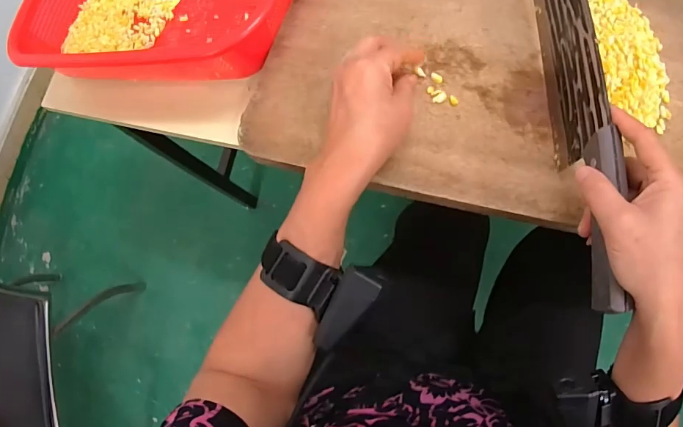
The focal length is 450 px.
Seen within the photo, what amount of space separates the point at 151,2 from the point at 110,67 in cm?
12.0

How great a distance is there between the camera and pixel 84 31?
475mm

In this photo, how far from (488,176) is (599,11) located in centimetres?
20.6

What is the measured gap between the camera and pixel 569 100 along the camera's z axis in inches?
12.01

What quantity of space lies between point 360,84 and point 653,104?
0.263m

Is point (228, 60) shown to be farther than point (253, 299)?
Yes

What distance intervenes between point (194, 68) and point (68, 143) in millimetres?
1288

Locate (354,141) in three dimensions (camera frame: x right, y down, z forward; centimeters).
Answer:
(0.9, -5.0, 31.1)

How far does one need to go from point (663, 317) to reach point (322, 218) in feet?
0.769

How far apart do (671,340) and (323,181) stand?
0.835 ft

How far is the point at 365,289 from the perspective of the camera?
0.313 metres

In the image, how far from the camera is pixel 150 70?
1.329 ft

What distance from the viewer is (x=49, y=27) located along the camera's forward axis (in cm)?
47.0

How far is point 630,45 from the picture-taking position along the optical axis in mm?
329

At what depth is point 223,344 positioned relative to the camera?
332 mm

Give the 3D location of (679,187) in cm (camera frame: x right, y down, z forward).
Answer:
(19.5, -0.9, 20.8)

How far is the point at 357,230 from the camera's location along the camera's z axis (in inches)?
45.27

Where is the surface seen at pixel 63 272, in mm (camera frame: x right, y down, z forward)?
(-901, 218, 1261)

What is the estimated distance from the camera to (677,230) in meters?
0.204

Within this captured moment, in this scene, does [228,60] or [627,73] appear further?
[228,60]
